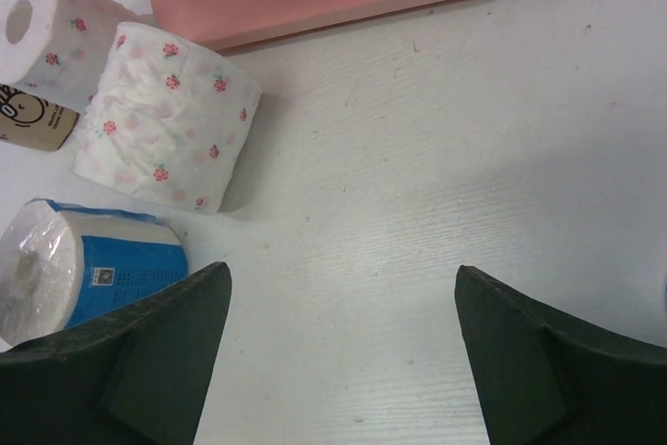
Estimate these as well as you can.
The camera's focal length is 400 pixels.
For a person standing where the camera is and facing the same way, which hand, left or right, is farther from the white roll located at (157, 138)?
Right
If the white roll gets towed away from the middle of the image, which side goes first, left or right?
Left
Would the centre of the photo get closer to the pink board located at (226, 23) if the pink board located at (226, 23) were nudged slightly rightward?
Yes
